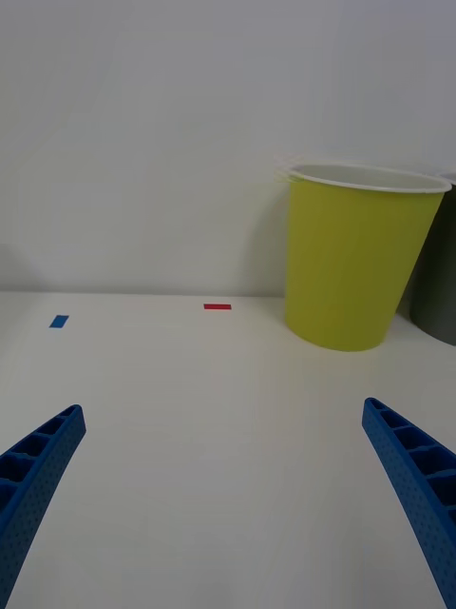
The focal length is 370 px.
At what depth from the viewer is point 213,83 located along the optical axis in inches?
20.79

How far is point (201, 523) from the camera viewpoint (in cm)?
30.0

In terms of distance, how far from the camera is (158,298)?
2.170ft

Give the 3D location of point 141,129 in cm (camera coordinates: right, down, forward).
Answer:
(-12.8, -26.3, 55.2)

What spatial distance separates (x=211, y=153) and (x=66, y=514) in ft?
1.63

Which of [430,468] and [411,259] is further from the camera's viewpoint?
[411,259]

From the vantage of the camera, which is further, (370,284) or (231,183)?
(231,183)

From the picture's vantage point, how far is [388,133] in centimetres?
56.8

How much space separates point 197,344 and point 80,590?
12.60 inches

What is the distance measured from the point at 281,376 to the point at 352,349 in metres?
0.13

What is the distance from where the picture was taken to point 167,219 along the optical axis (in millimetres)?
615

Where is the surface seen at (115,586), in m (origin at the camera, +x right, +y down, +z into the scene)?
(-0.077, 0.194, 0.257)

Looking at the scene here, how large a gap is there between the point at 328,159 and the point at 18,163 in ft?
1.57

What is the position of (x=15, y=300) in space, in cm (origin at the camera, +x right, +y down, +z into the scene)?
(-36.1, -1.1, 63.5)

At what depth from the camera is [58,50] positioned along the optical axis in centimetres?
50.3

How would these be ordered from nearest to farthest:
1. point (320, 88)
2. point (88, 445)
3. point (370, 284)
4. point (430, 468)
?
point (430, 468), point (88, 445), point (370, 284), point (320, 88)

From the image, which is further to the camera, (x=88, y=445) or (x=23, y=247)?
(x=23, y=247)

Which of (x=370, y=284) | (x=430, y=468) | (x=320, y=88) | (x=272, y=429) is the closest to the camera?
(x=430, y=468)

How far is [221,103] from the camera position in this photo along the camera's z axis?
54.0 cm

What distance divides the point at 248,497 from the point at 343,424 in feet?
0.46

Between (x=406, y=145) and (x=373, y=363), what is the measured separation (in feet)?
1.12

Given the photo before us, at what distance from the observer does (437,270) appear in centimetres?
56.2

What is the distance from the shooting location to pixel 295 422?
1.336ft
